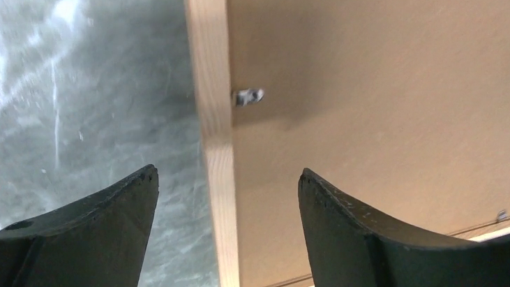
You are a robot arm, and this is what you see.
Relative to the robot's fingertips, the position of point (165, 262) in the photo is lower.
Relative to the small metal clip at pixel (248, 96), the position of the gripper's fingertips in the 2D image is lower.
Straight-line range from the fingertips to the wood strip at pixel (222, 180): 2.1 centimeters.
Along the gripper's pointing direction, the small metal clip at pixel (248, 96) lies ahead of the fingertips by 3.6 centimeters.
